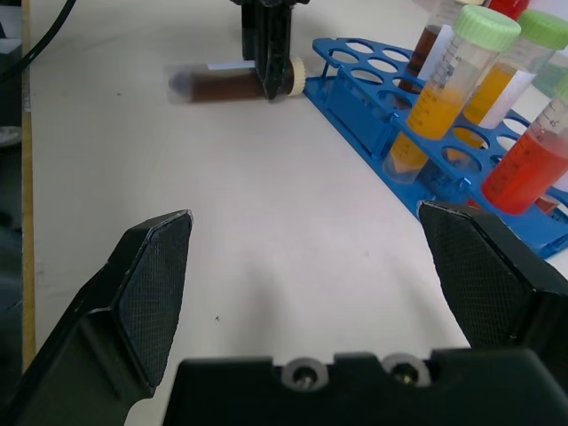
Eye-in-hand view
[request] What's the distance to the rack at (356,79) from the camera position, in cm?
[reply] The depth is 27.8 cm.
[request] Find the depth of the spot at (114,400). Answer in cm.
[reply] 6.4 cm or so.
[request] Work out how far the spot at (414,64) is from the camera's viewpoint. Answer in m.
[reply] Its depth is about 0.306 m.
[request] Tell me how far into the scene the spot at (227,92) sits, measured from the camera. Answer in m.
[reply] It's about 0.291 m away.
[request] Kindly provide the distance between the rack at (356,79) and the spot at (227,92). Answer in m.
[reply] Around 0.105 m, point to point.
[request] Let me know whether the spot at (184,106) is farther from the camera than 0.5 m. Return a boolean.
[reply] False
